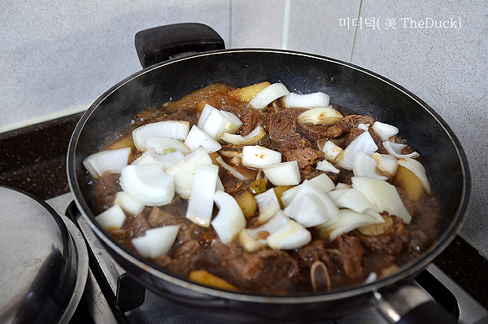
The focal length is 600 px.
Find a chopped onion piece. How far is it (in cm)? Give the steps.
Pixel: (348, 222)
Opposite edges: (320, 228), (381, 217)
Size in the image = sqrt((381 - 320)**2 + (228 - 217)**2) = 62 px
Physical size ~ 4.7 cm
Depth = focal length * physical size / size in the image = 600 * 4.7 / 62 = 45.5 cm
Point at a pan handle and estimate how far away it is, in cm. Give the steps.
Pixel: (175, 41)
Opposite edges: (136, 48), (220, 36)
Size in the image = sqrt((220 - 136)**2 + (48 - 36)**2) = 85 px
Physical size ~ 8.9 cm
Depth = focal length * physical size / size in the image = 600 * 8.9 / 85 = 62.8 cm
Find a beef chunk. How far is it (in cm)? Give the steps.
Pixel: (263, 271)
Opposite edges: (227, 269), (299, 273)
Size in the image = sqrt((299 - 227)**2 + (273 - 269)**2) = 72 px
Physical size ~ 5.1 cm
Depth = focal length * physical size / size in the image = 600 * 5.1 / 72 = 42.5 cm
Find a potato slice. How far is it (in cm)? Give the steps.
Pixel: (211, 280)
Opposite edges: (189, 273), (237, 289)
Size in the image = sqrt((237 - 189)**2 + (289 - 273)**2) = 51 px
Physical size ~ 3.5 cm
Depth = focal length * physical size / size in the image = 600 * 3.5 / 51 = 41.2 cm
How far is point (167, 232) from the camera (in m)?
0.45
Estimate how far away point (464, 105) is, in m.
0.57
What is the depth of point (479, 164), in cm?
57.7
